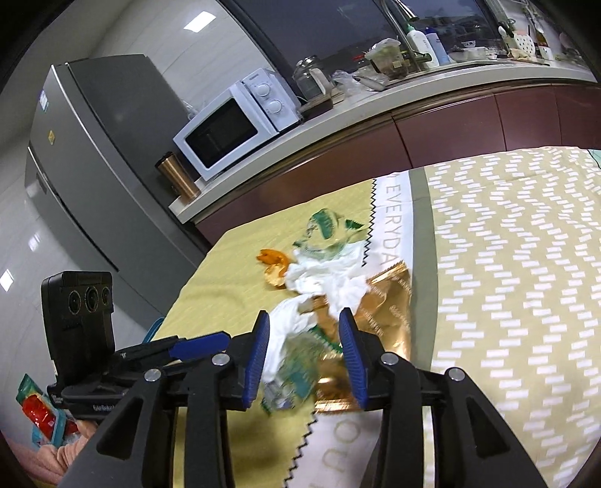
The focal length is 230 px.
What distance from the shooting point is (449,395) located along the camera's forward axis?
5.7cm

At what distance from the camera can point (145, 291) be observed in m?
0.932

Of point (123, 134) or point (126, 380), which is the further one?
point (123, 134)

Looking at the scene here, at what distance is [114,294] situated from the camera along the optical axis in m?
1.021

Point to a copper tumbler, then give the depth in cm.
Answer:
(178, 180), 69.6 cm

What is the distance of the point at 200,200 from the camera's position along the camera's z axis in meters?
0.691

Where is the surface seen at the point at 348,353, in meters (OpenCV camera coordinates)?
(0.021, 0.043, 0.097)

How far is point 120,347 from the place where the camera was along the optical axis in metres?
1.045

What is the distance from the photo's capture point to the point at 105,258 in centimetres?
81.6

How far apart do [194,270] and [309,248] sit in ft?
2.177

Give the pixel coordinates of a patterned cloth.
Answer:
[507, 263]

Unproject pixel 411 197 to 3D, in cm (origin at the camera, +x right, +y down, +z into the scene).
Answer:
(13.1, -7.4, 24.8)

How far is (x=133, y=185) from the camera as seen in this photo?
599mm

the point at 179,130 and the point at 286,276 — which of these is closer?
the point at 286,276

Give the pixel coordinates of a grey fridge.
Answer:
(86, 169)

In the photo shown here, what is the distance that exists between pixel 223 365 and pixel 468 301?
0.163 metres

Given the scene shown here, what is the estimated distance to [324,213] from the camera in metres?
0.230

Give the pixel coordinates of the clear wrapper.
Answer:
(297,375)

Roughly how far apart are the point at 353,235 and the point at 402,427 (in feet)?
0.760

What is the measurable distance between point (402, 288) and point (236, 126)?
0.798m

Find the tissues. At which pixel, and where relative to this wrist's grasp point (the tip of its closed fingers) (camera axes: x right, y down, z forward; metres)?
(327, 278), offset (0.020, -0.020, 0.070)

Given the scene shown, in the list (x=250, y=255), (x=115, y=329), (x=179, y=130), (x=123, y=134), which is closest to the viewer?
(x=250, y=255)

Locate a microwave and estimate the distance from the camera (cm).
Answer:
(233, 124), 70.0 cm
